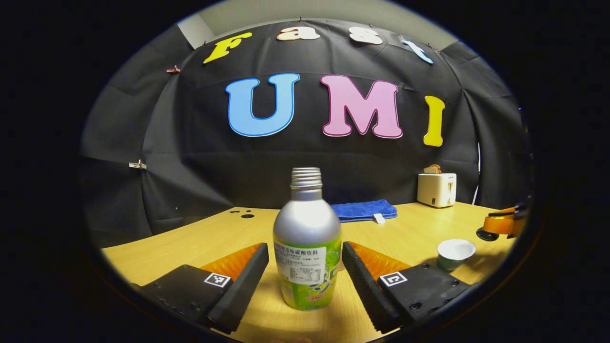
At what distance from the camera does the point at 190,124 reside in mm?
534

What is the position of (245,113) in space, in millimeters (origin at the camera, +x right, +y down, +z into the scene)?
(-227, -269, 521)

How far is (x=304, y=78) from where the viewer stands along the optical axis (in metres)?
0.489

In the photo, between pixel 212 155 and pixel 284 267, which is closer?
pixel 284 267

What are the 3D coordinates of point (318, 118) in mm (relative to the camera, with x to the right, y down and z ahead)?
(53, -228, 517)

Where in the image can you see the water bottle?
(307,240)

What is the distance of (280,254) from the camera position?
0.110 m

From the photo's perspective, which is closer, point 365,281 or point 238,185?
point 365,281

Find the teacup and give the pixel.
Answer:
(455, 252)

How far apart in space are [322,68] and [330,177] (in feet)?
1.674

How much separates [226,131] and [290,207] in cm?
56.4

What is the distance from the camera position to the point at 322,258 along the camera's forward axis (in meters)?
0.100

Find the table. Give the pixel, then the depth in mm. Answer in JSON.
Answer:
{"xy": [200, 238], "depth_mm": 300}

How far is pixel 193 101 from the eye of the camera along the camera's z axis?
20.26 inches

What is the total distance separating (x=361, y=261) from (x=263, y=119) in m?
0.560

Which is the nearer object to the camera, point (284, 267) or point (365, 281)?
point (365, 281)

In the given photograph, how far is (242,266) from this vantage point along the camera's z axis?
3.71 inches

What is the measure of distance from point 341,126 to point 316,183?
1.513 ft

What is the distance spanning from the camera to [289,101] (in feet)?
1.661

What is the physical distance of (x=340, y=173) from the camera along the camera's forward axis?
21.85 inches
